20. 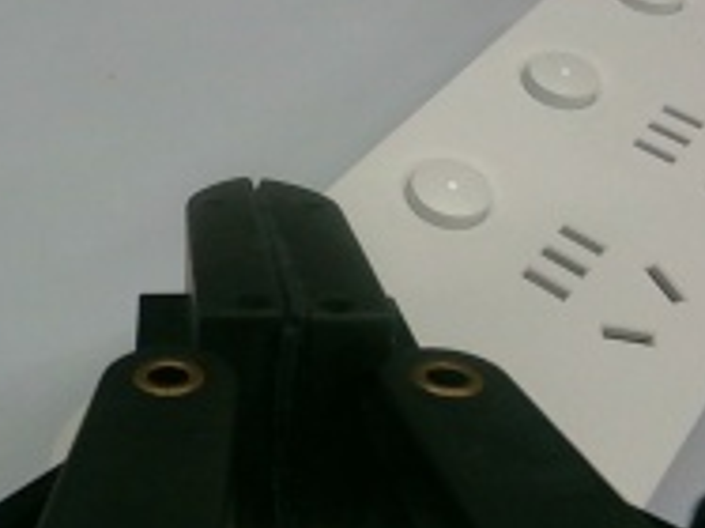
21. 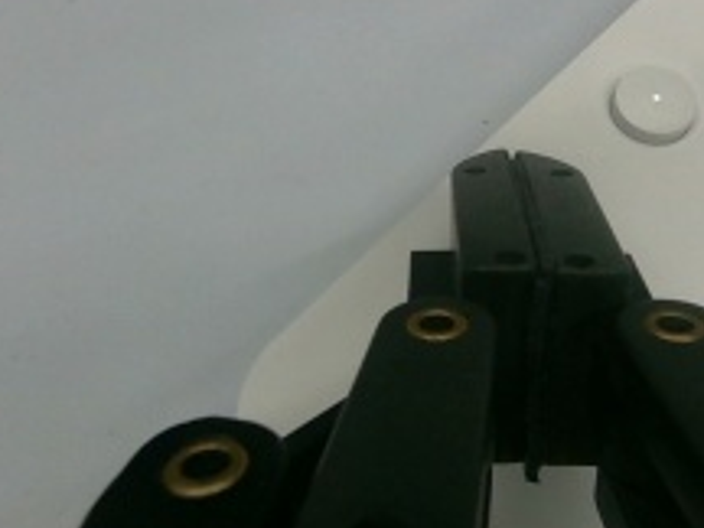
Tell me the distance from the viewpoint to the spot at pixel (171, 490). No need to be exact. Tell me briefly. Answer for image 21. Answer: 6 centimeters, roughly.
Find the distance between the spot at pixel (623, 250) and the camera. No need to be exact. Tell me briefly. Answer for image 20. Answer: Its depth is about 15 centimeters.
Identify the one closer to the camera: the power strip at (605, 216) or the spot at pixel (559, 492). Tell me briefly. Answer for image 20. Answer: The spot at pixel (559, 492), by the look of it.
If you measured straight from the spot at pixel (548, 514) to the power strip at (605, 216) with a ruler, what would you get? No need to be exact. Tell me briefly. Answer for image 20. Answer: I'd say 10 centimeters.
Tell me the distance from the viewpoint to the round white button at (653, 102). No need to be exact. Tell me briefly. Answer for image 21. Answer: Somewhere near 11 centimeters.
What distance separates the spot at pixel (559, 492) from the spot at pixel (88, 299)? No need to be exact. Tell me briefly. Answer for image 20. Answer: Around 12 centimeters, point to point.
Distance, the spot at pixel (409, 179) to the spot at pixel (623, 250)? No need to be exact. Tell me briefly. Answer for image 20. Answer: Roughly 4 centimeters.
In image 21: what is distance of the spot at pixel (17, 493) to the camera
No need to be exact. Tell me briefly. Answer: The depth is 14 centimeters.
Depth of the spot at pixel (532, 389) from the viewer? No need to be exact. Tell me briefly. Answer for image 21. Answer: Looks like 8 centimeters.
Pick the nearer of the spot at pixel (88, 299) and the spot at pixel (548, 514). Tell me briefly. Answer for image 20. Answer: The spot at pixel (548, 514), I think.
